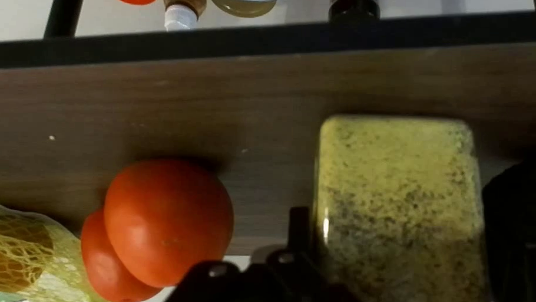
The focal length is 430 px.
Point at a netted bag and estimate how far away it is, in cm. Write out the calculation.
Pixel: (5, 250)
Endpoints: (23, 297), (49, 219)
Size in pixels = sqrt((49 - 23)**2 + (297 - 219)**2) = 82 px
Physical size ~ 5.3 cm
Distance from the camera = focal length * physical size / size in pixels = 430 * 5.3 / 82 = 27.8 cm
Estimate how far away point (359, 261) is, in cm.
13.5
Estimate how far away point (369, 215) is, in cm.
14.0
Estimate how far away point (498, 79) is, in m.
0.137
